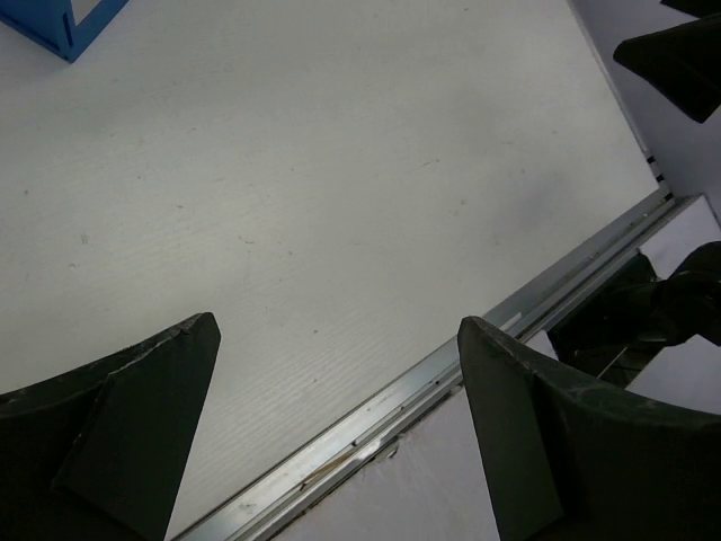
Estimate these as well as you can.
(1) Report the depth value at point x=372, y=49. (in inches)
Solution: It's roughly 17.0 in from the lens.
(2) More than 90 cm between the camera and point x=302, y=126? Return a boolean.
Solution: False
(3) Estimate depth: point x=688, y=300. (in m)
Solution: Close to 0.390 m.
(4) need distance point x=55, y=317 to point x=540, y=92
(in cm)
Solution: Close to 54.1 cm.
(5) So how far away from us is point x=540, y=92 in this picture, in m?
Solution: Its depth is about 0.525 m.
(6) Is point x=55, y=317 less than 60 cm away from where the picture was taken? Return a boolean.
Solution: True
